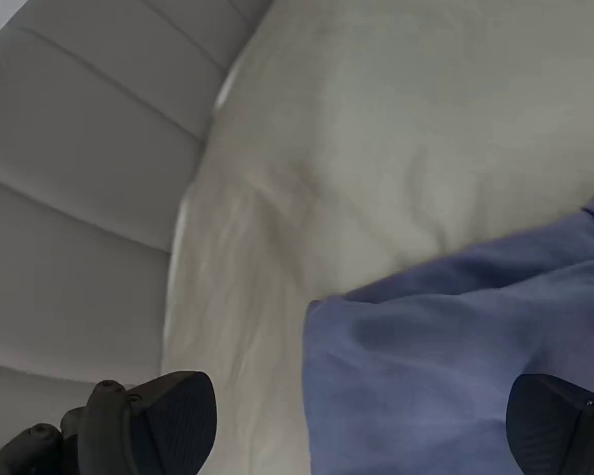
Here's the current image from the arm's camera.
Report the depth value at point (295, 353). Measure in metres. Answer in a sentence. Answer: The image puts point (295, 353) at a depth of 0.211 m.
which is nearer, point (542, 25) or point (161, 313)
Answer in a sentence. Answer: Weighing point (542, 25) against point (161, 313) for camera distance, the nearer is point (542, 25).
Which is further into the scene, point (217, 12) or point (405, 302)? Answer in a sentence. Answer: Of point (217, 12) and point (405, 302), the camera is farther from point (217, 12).
How far back from the lens is point (146, 180), in metres? Answer in a sentence. Answer: The estimated depth of point (146, 180) from the camera is 0.315 m.
What's the distance from my viewpoint to point (162, 424), in metres? Answer in a sentence. Answer: The estimated depth of point (162, 424) from the camera is 0.063 m.
